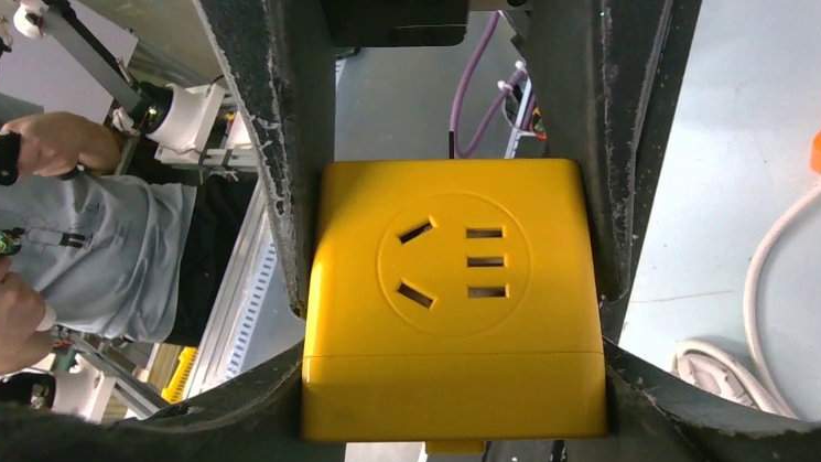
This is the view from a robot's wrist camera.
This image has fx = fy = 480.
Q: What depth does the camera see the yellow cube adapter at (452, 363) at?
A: Estimated at 89 millimeters.
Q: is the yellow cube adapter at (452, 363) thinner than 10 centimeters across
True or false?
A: True.
